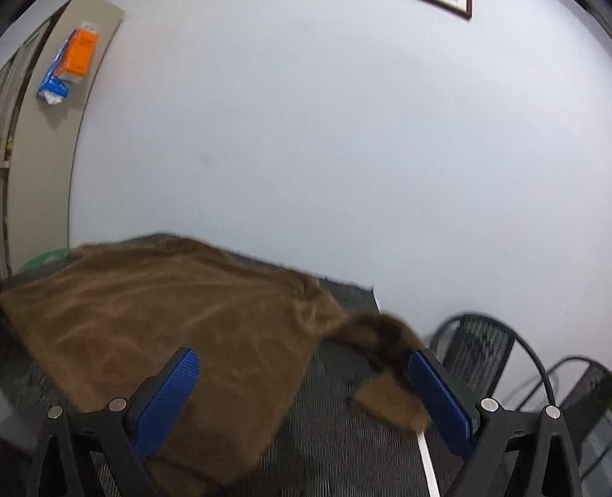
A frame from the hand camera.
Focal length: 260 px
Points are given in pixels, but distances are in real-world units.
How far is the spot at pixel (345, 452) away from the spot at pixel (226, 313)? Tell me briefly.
approx 0.285 m
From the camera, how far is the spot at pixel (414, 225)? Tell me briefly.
It's 0.741 m away.
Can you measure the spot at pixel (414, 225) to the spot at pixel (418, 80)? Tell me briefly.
The distance is about 0.482 m.
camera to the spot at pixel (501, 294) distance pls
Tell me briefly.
Somewhere near 0.707 m.
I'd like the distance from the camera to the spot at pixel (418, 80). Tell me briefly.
0.652 m, roughly.
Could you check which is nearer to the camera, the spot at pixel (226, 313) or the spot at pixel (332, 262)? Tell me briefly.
The spot at pixel (226, 313) is nearer the lens.
